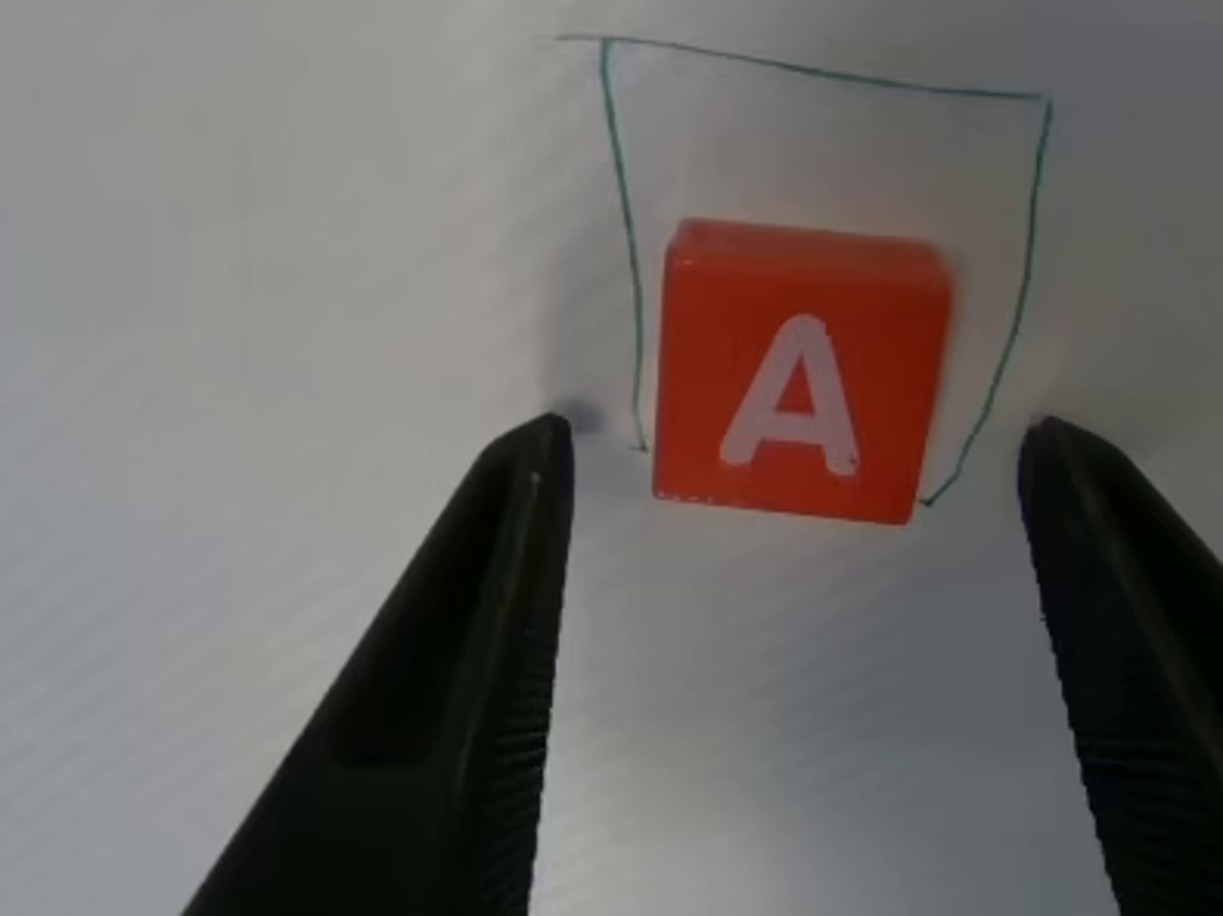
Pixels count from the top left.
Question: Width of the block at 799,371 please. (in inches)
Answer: It's about 1.1 in across.

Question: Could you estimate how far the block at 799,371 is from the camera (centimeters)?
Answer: The block at 799,371 sits about 10.5 cm away.

